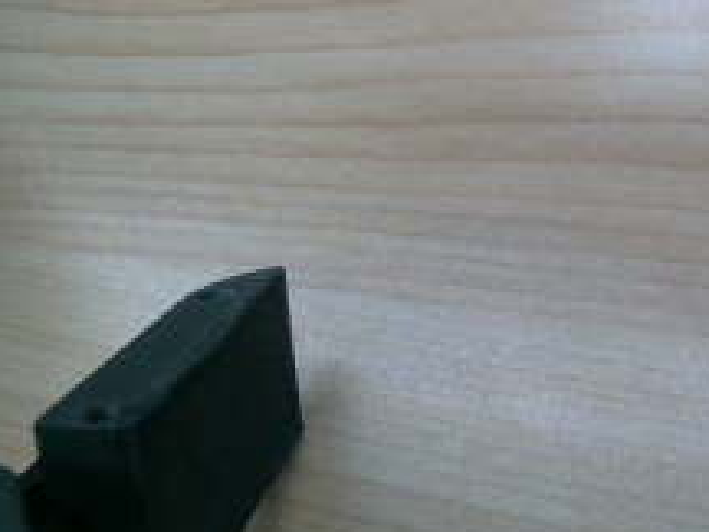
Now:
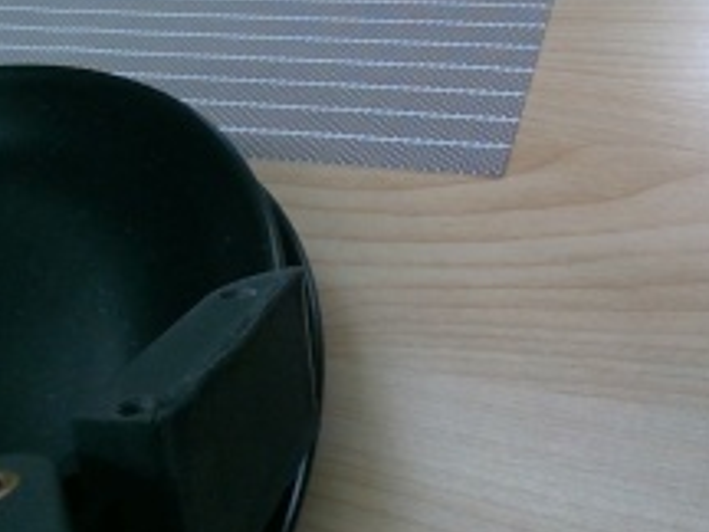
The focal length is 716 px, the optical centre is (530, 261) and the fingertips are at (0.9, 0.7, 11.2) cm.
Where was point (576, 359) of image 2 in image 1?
[308, 231]
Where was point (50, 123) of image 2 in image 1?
out of view
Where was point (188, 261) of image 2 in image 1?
out of view
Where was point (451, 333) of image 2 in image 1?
[121, 189]
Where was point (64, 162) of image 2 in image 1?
out of view
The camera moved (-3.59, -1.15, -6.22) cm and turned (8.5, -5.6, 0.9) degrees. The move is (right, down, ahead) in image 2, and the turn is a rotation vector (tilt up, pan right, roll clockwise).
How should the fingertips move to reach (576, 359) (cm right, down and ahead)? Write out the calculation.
Same point in image 1: (308, 231)
Lens distortion: small
With the camera's turn undone = (308, 231) rotated by (-8.5, 5.6, -0.9) degrees = (382, 340)
Disparity in x = 382 - 576 = -194 px
Pixels from centre = 382 - 530 = -148 px
Depth = (focal length × move right - pixels from centre × move ahead) / disparity = (716 × (-3.59) - (-148) × (-6.22)) / (-194) = (-2570.44 - 920.56) / (-194) = -3491 / (-194) = 18.0 cm
Right of the camera = (x - centre x) × depth / focal length = (576 - 530) × 18.0 / 716 = 1.2 cm
Down from the camera = (y - centre y) × depth / focal length = (359 - 261) × 18.0 / 716 = 2.5 cm
Offset = (right, down, depth) - fingertips = (1.2, 2.5, 18.0) - (0.9, 0.7, 11.2) = (0.3, 1.8, 6.8) cm
Between the fingers? no
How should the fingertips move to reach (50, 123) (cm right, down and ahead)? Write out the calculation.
Same point in image 1: out of view, so can't triangulate
Depth by eye ≈ 21.1 cm
Right of the camera ≈ -14.3 cm
Down from the camera ≈ -4.1 cm
Offset = (right, down, depth) - fingertips = (-14.3, -4.1, 21.1) - (0.9, 0.7, 11.2) = (-15.2, -4.8, 9.9) cm
Between the fingers? no
